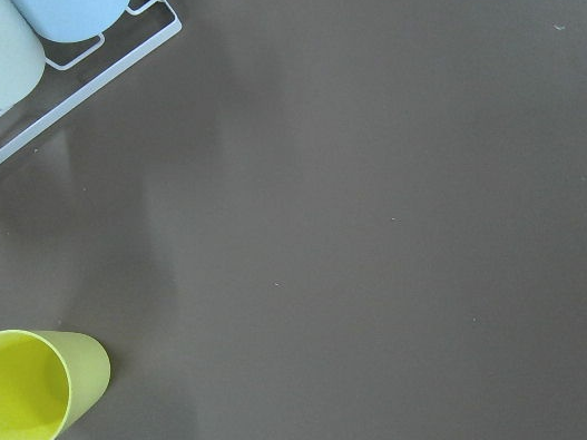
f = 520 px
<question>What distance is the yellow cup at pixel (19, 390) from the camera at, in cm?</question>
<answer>About 36.3 centimetres from the camera.</answer>
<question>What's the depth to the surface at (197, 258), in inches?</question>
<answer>Roughly 15.7 inches from the viewpoint.</answer>
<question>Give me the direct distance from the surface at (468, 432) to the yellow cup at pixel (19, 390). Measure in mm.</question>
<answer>~318 millimetres</answer>
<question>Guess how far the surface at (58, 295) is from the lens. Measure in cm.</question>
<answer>It's roughly 40.3 centimetres from the lens.</answer>
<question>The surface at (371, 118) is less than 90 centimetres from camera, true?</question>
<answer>Yes</answer>
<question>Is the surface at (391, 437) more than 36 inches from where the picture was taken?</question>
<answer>No</answer>
